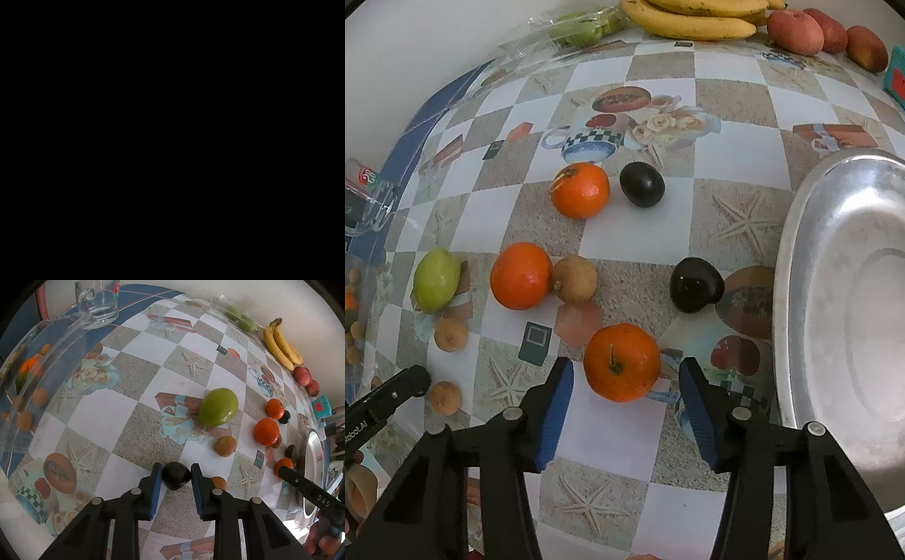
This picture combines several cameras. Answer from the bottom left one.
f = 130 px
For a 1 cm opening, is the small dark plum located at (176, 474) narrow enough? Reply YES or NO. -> NO
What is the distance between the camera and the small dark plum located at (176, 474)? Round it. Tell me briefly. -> About 11 cm from the camera.
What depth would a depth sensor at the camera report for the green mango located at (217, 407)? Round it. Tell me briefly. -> It's 13 cm away.
